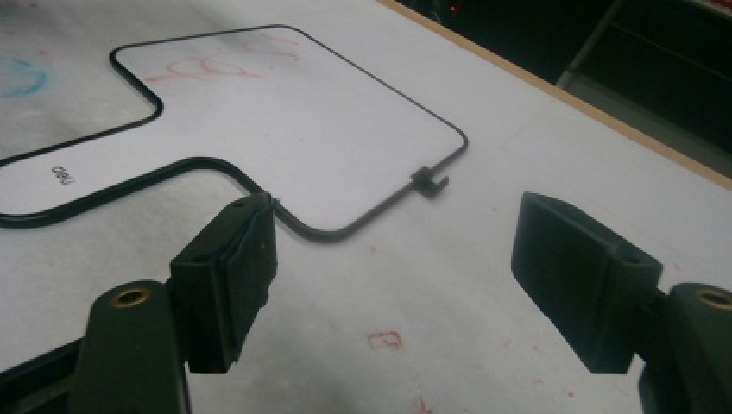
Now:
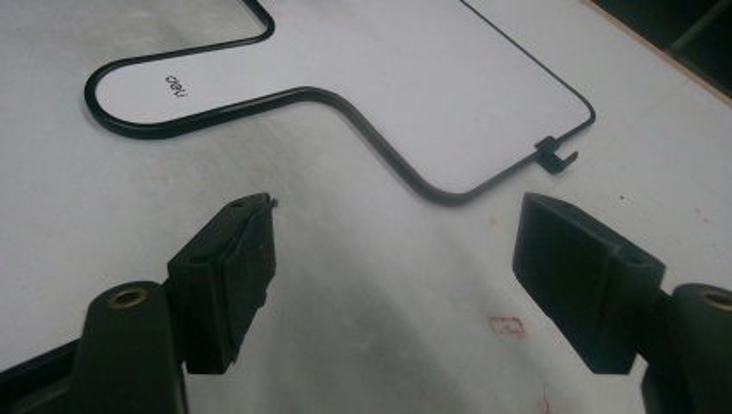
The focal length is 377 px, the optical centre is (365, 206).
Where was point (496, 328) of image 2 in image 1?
[374, 344]
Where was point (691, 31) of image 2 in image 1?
[581, 52]
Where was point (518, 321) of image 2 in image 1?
[396, 334]
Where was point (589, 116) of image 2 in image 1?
[463, 143]
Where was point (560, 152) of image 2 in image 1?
[436, 179]
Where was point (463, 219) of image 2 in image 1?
[344, 252]
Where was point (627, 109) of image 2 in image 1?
[501, 132]
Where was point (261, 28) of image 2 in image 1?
[151, 110]
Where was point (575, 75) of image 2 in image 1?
[453, 109]
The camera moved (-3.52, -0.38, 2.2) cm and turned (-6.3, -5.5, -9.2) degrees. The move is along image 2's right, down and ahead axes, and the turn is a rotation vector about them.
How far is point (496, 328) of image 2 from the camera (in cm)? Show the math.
Match in image 1: (374, 344)
Lens distortion: small
Without the rotation = (374, 344) rotated by (6.3, 5.5, 9.2) degrees = (391, 302)
Shift in x = 391 - 496 = -105 px
Pixels from centre = 391 - 365 = 26 px
Depth = (focal length * move right - pixels from centre * move ahead) / shift = (377 * (-3.52) - 26 * 2.2) / (-105) = (-1327.04 - 57.2) / (-105) = -1384.24 / (-105) = 13.2 cm
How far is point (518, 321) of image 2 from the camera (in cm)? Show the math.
Match in image 1: (396, 334)
Lens distortion: small
Without the rotation = (396, 334) rotated by (6.3, 5.5, 9.2) degrees = (414, 296)
Shift in x = 414 - 518 = -104 px
Pixels from centre = 414 - 365 = 49 px
Depth = (focal length * move right - pixels from centre * move ahead) / shift = (377 * (-3.52) - 49 * 2.2) / (-104) = (-1327.04 - 107.8) / (-104) = -1434.84 / (-104) = 13.8 cm
